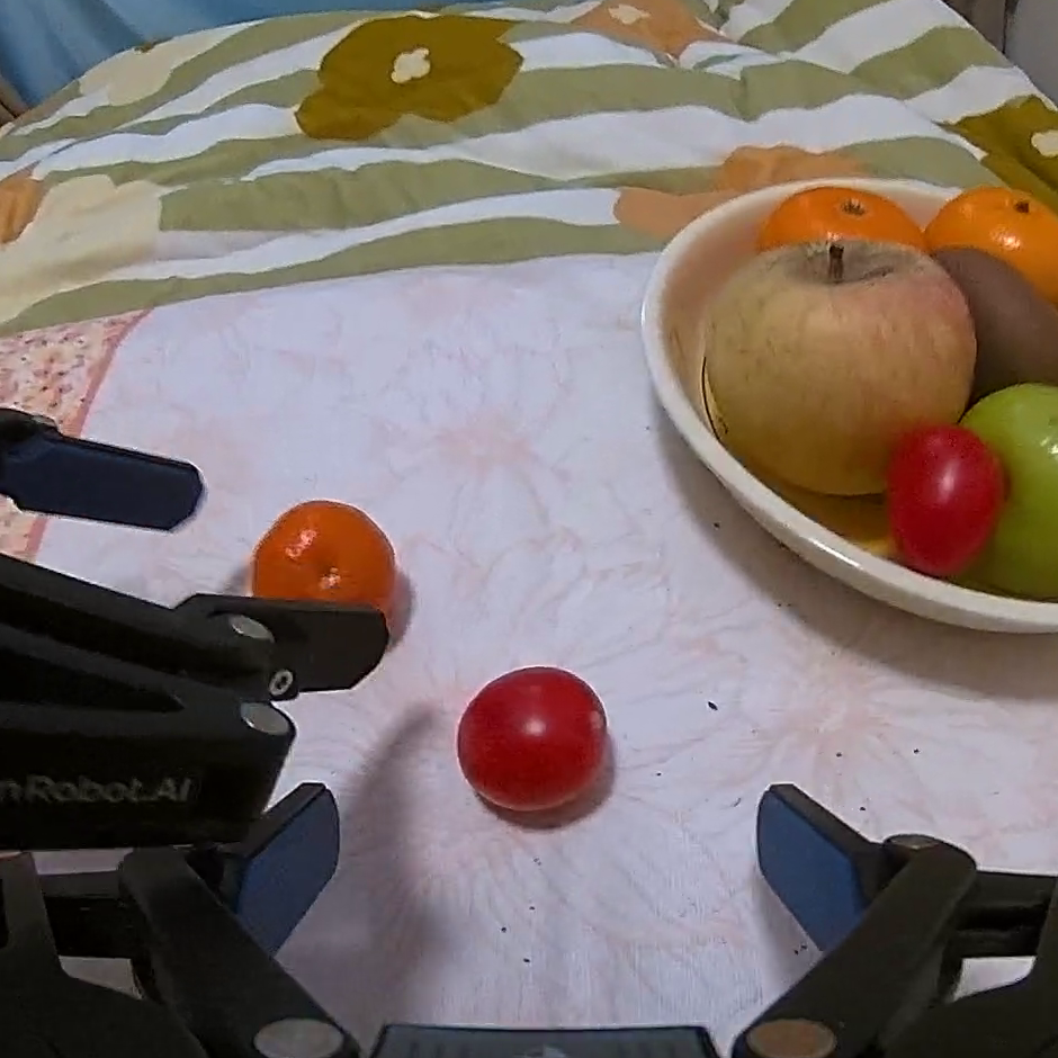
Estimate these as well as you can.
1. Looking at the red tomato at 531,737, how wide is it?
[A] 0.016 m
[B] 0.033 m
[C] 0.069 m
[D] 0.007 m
[B]
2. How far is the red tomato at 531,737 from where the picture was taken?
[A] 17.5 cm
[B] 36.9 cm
[A]
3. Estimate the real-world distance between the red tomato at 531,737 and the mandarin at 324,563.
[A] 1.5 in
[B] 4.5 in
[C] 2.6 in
[C]
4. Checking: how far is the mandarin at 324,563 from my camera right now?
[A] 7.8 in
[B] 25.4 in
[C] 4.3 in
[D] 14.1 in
[A]
